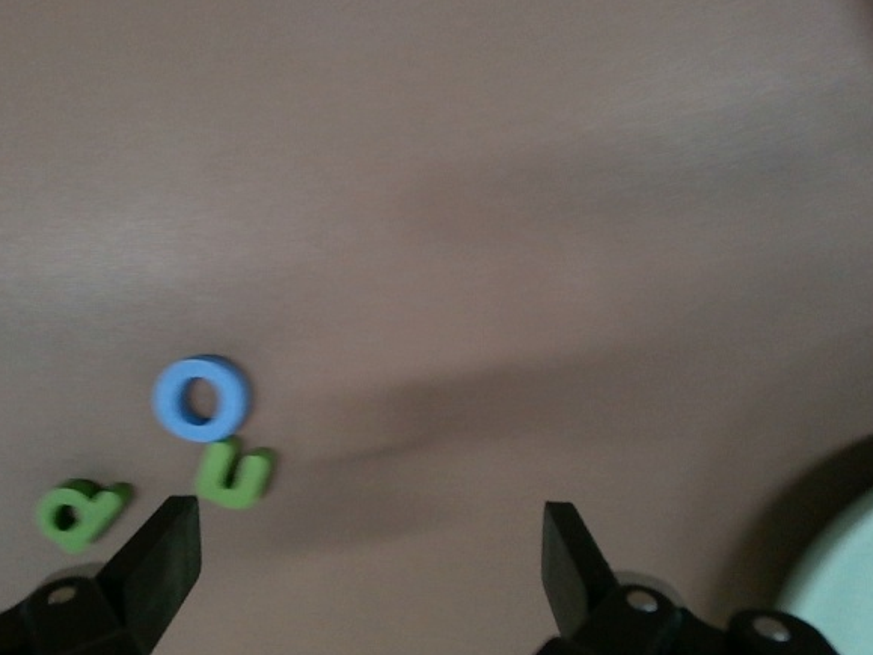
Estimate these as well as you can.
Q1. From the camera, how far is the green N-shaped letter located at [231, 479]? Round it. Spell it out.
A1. twenty-three centimetres

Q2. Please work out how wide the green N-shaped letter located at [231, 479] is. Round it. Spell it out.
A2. three centimetres

